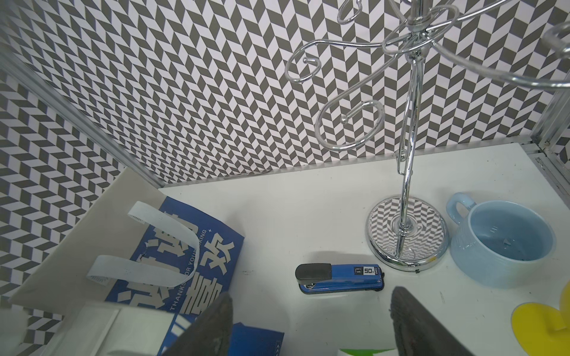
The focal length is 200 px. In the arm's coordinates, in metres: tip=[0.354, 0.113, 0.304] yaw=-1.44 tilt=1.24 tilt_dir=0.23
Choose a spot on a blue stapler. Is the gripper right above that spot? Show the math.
Blue stapler: pixel (339, 277)
Going straight down, the gripper lands: below the picture
Gap right in the picture ≈ 0.002 m
Gap up in the picture ≈ 0.099 m
Picture right, in the arm's axes = (cos(yaw), sin(yaw)) = (cos(-1.44), sin(-1.44)) = (0.130, -0.991)
Picture up, in the arm's axes = (-sin(yaw), cos(yaw)) = (0.991, 0.130)
Move = gap right × picture right + gap up × picture up = 0.002 × (0.130, -0.991) + 0.099 × (0.991, 0.130) = (0.098, 0.011) m
Target = tip + move = (0.354, 0.113) + (0.098, 0.011) = (0.452, 0.124) m
Length of the move = √(0.098² + 0.011²) = 0.099 m
Lined up (within 0.02 m)? 0.099 ≥ 0.02, so no
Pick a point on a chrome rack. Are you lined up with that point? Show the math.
Chrome rack: pixel (407, 234)
Going straight down, the gripper lands: below the picture
Gap right in the picture ≈ 0.134 m
Gap up in the picture ≈ 0.167 m
Picture right, in the arm's axes = (cos(yaw), sin(yaw)) = (cos(-1.44), sin(-1.44)) = (0.130, -0.991)
Picture up, in the arm's axes = (-sin(yaw), cos(yaw)) = (0.991, 0.130)
Move = gap right × picture right + gap up × picture up = 0.134 × (0.130, -0.991) + 0.167 × (0.991, 0.130) = (0.183, -0.111) m
Target = tip + move = (0.354, 0.113) + (0.183, -0.111) = (0.537, 0.002) m
Length of the move = √(0.183² + (-0.111)²) = 0.214 m
Lined up (within 0.02 m)? 0.214 ≥ 0.02, so no
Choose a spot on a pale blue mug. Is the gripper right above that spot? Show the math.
Pale blue mug: pixel (505, 243)
Going straight down, the gripper lands: below the picture
Gap right in the picture ≈ 0.269 m
Gap up in the picture ≈ 0.130 m
Picture right, in the arm's axes = (cos(yaw), sin(yaw)) = (cos(-1.44), sin(-1.44)) = (0.130, -0.991)
Picture up, in the arm's axes = (-sin(yaw), cos(yaw)) = (0.991, 0.130)
Move = gap right × picture right + gap up × picture up = 0.269 × (0.130, -0.991) + 0.130 × (0.991, 0.130) = (0.164, -0.250) m
Target = tip + move = (0.354, 0.113) + (0.164, -0.250) = (0.518, -0.137) m
Length of the move = √(0.164² + (-0.250)²) = 0.299 m
Lined up (within 0.02 m)? 0.299 ≥ 0.02, so no
